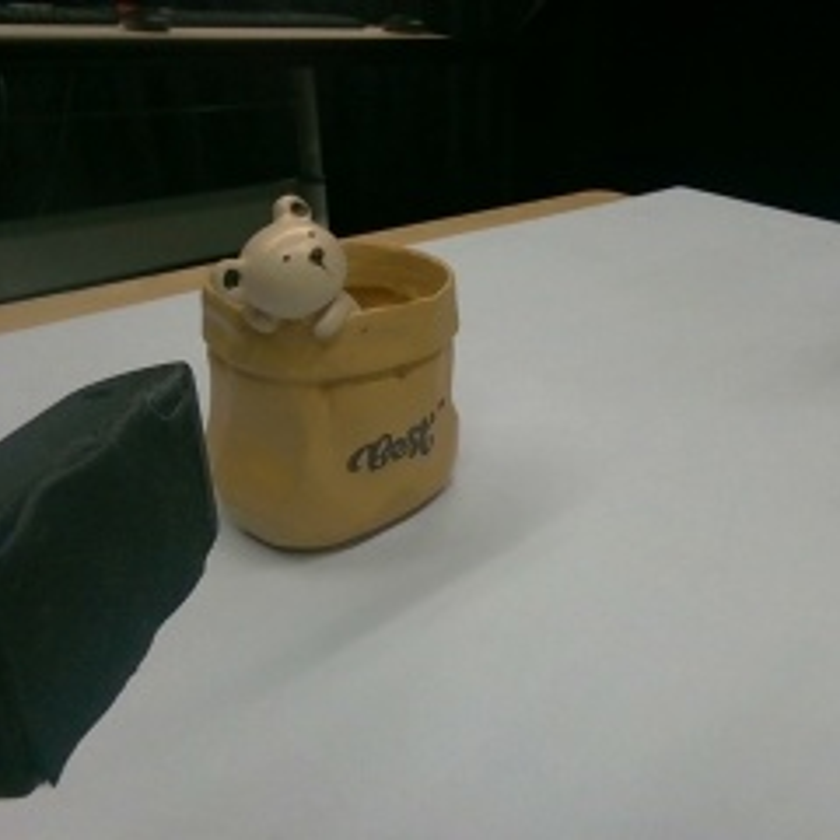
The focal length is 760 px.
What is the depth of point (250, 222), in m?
1.793
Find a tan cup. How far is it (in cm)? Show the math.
Pixel: (334, 421)
Endpoints: (211, 395), (449, 395)
Span in the image = 449 − 211 = 238 px
Real span ≈ 7.1 cm
Depth = focal length × real span ÷ span in the image = 760 × 7.1 ÷ 238 = 22.7 cm
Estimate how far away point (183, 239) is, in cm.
168.5
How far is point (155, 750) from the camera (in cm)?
17.0
